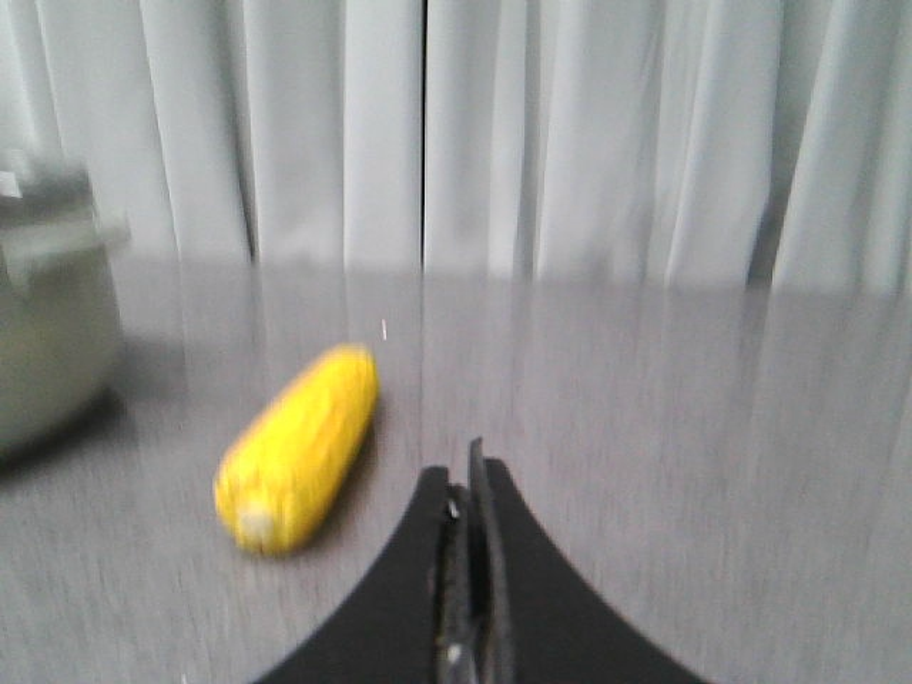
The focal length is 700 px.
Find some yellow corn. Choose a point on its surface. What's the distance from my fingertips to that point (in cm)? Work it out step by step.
Where the fingertips would meet: at (469, 518), depth: about 11.7 cm
Yellow corn: at (282, 470), depth: about 31.8 cm
Forward = object depth - fingertip depth = 31.8 - 11.7 = 20.1 cm
Right of the fingertips: about -7.9 cm
Down from the fingertips: about 3.4 cm
Total distance = sqrt(forward^2 + right^2 + down^2) = sqrt(20.1^2 + (-7.9)^2 + 3.4^2) = 21.9 cm
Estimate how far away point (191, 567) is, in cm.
31.8
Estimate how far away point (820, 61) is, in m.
0.69
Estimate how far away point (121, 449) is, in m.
0.41
